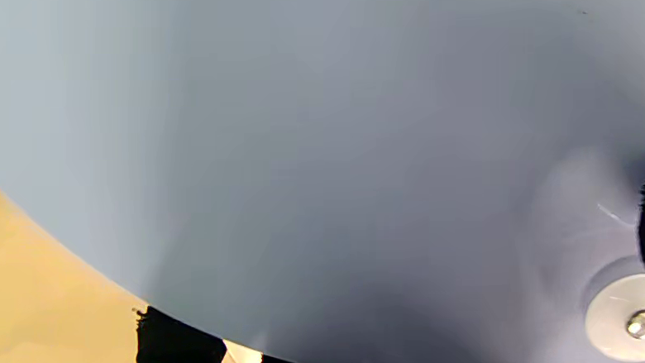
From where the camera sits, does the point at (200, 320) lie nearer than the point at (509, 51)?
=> no
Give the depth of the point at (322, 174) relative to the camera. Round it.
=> Looks like 10 centimetres.
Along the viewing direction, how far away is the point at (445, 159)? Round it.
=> It's roughly 9 centimetres from the lens.
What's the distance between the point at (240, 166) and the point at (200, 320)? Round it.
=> roughly 4 centimetres
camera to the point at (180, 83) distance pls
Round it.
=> Maybe 9 centimetres.
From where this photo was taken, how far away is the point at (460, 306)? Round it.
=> Its depth is about 10 centimetres.
